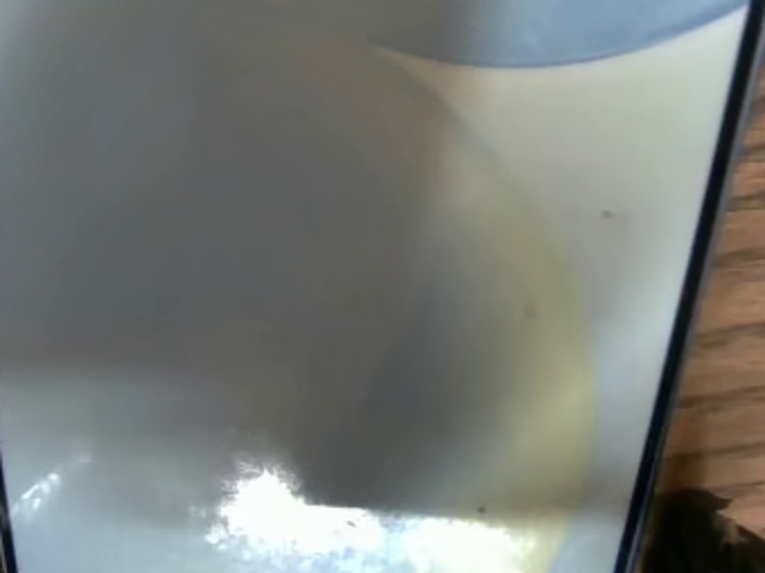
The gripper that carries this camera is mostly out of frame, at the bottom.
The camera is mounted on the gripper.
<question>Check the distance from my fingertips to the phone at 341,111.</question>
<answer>Around 5.8 centimetres to the phone at 341,111.</answer>
